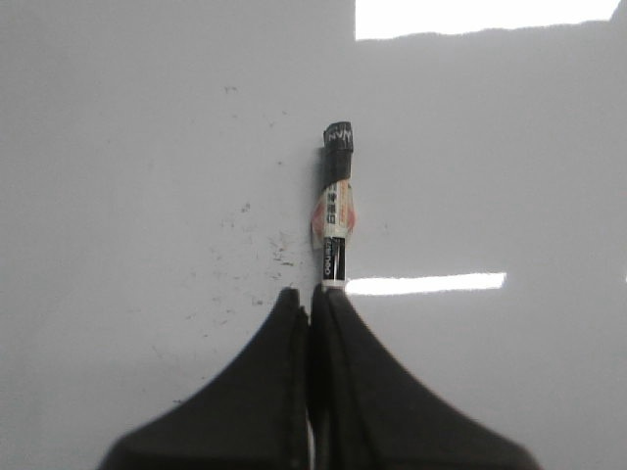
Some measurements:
<question>Judging from the image, how far is the black marker at [335, 210] from the whiteboard at [148, 147]?</question>
<answer>14.8 centimeters.</answer>
<question>Find out if the whiteboard at [148, 147] is farther than 50 centimeters from the camera
Answer yes or no.</question>
<answer>No.</answer>
<question>distance from camera to the black marker at [335, 210]?</question>
<answer>32.2 centimeters.</answer>
